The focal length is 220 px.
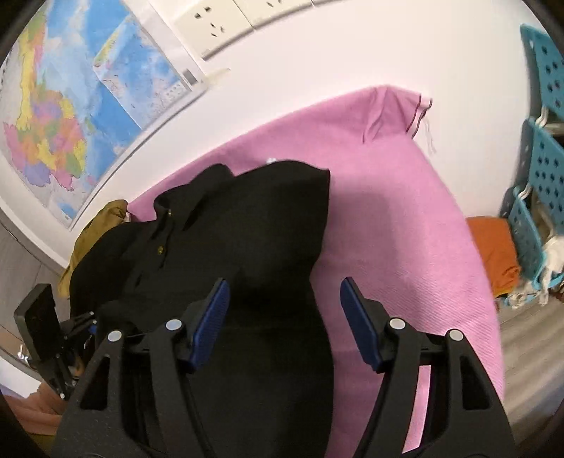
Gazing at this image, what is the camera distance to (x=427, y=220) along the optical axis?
147mm

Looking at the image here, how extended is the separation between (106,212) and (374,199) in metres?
0.584

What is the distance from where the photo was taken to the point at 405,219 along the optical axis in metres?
0.158

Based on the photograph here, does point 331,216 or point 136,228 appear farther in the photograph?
point 136,228

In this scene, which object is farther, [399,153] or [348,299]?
[399,153]

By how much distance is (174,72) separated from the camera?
237 millimetres

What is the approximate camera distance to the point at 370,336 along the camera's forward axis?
0.075 m

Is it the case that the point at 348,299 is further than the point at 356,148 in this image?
No

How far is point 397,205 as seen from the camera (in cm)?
17.0

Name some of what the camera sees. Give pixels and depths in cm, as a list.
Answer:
- pink blanket (405, 197): 16.9 cm

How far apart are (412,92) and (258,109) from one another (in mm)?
237

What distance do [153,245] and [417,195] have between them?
1.162 feet

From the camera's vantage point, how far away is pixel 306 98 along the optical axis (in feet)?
0.894

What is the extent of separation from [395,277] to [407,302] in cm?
2.1

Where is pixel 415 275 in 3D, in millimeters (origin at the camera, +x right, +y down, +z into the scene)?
(93, 31, 129)

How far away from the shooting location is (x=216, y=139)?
1.110ft

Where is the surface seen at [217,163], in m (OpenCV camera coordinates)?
(-0.107, -0.110, 0.336)

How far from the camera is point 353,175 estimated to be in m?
0.215
